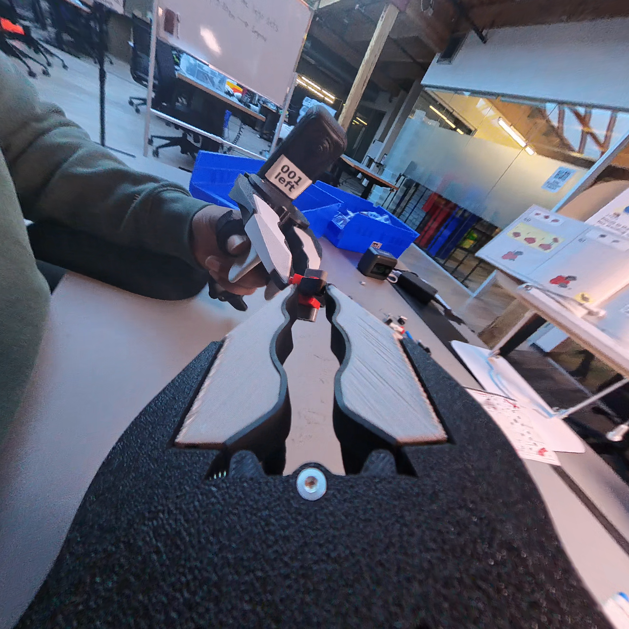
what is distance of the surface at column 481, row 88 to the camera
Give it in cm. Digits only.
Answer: 394.6
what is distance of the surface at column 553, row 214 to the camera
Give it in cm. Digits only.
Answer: 45.8
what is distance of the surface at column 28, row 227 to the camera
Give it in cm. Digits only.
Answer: 26.6
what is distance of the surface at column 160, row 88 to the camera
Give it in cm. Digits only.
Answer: 234.2
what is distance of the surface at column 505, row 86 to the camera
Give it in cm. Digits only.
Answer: 368.0
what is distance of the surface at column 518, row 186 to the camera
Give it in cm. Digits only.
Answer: 360.6
